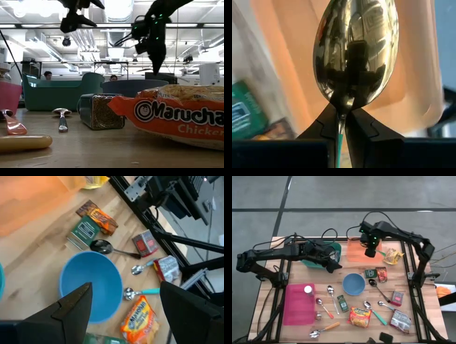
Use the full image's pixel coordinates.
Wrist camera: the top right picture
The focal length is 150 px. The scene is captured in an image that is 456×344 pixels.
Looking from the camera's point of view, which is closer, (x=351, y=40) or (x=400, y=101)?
(x=351, y=40)

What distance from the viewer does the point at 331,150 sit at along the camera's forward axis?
4.0cm

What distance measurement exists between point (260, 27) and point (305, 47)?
6.8 cm

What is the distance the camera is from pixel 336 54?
7.9cm

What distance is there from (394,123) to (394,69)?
0.320 ft

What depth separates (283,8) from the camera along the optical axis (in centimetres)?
20.3

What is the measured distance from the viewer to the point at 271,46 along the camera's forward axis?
0.212 metres

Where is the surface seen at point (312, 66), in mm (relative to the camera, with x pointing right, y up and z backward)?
(-50, 27, -232)

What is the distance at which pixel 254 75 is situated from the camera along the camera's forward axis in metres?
0.217

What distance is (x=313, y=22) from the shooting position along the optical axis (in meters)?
0.216

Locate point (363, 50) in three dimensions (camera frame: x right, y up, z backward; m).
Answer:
(0.010, 0.017, -0.079)

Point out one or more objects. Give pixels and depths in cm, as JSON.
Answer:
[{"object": "metal spoon", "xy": [355, 46], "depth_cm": 7.8}]

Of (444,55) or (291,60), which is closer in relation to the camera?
(291,60)

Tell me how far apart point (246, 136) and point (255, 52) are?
0.122 meters

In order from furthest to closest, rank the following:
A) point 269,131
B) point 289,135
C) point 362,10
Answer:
point 289,135, point 269,131, point 362,10

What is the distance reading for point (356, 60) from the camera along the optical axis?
0.080 m

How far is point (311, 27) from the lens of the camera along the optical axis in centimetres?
21.7

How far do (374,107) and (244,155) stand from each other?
24.9cm
